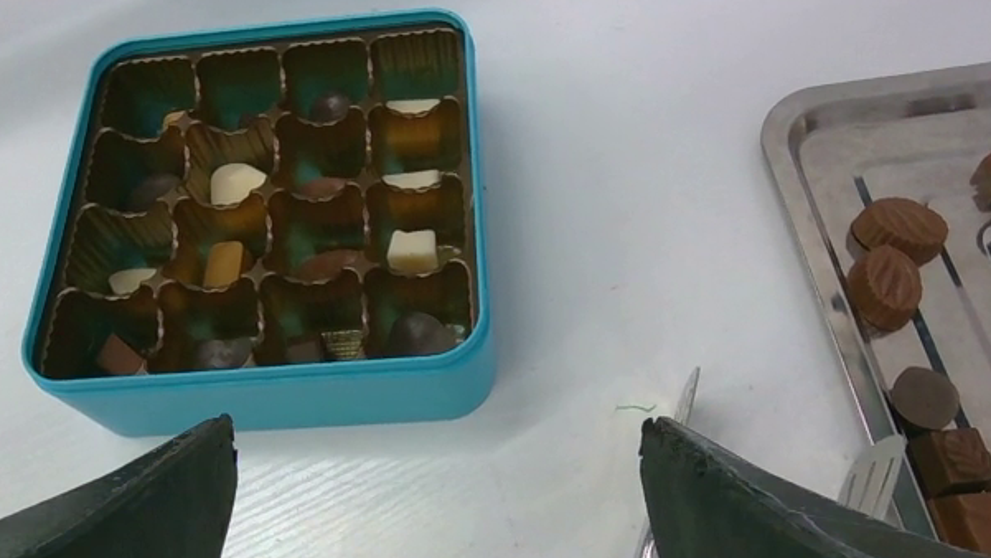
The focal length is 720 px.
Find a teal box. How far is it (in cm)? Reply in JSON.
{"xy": [317, 108], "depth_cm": 34.8}
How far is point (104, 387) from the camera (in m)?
0.265
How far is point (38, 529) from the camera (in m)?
0.087
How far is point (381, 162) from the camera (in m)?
0.338
